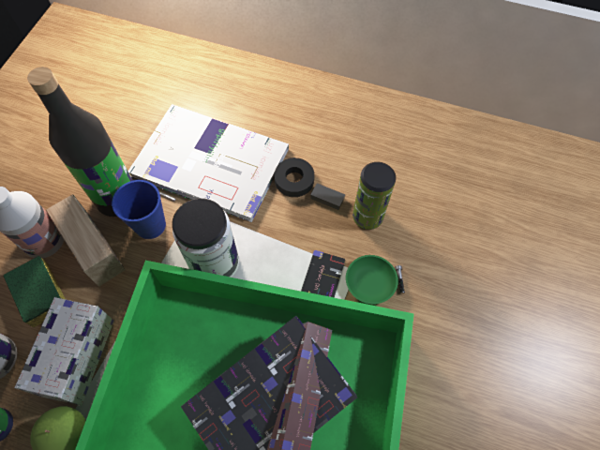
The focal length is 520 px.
Along the viewing direction, how far away is the bottle at (81, 142) (mm)? Answer in JSON.
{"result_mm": 712}
Given 1700 millimetres, is the card at (323, 274) nearer the camera than that? Answer in JSON.
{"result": true}
What's the camera's distance to the can at (373, 195) (mm)? Answer in JSON.
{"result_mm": 770}
Camera-to-spot at pixel (326, 385) range (mm)? Answer in JSON.
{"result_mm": 678}
